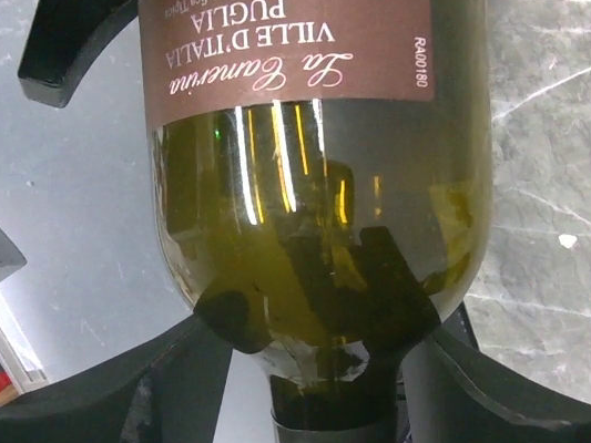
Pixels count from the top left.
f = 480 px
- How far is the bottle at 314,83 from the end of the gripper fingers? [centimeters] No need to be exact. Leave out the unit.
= 8
